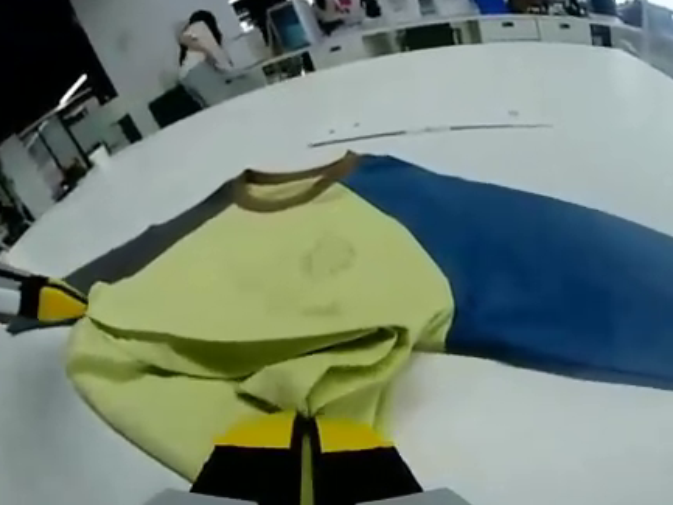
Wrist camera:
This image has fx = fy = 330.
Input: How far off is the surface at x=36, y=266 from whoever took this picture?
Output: Approximately 519 millimeters.
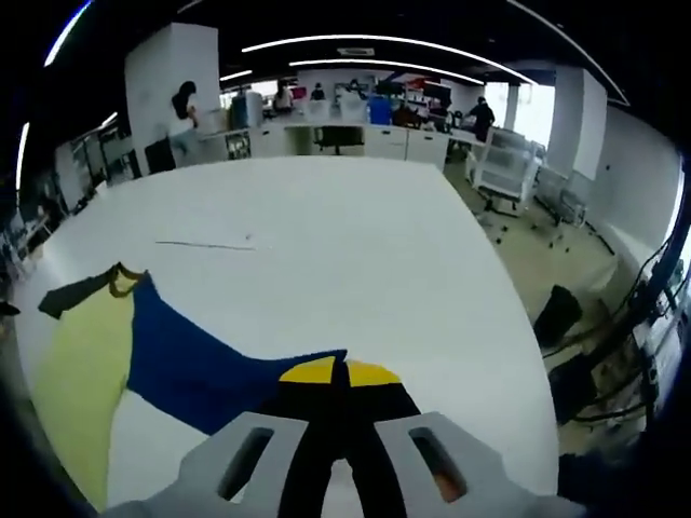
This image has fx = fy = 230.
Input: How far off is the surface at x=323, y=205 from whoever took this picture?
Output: Approximately 511 millimeters.
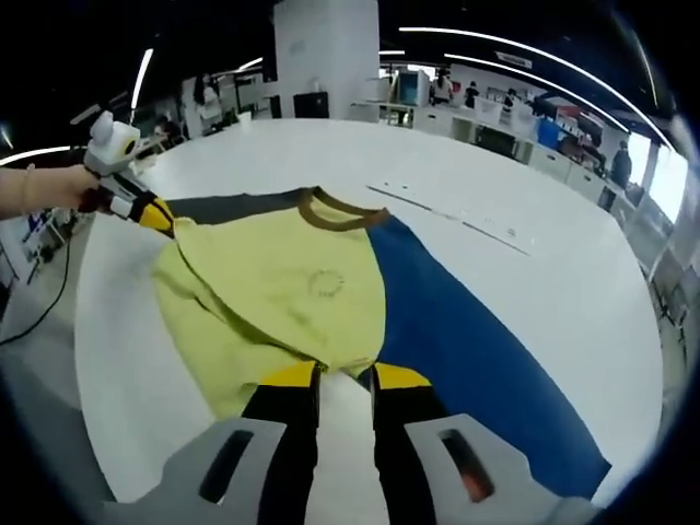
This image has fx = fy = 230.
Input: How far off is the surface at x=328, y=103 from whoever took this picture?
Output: Approximately 2274 millimeters.
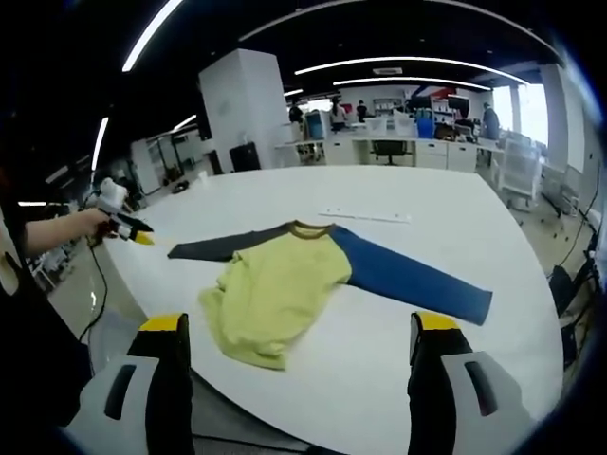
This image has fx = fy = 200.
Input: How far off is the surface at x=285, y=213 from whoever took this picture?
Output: Approximately 724 millimeters.
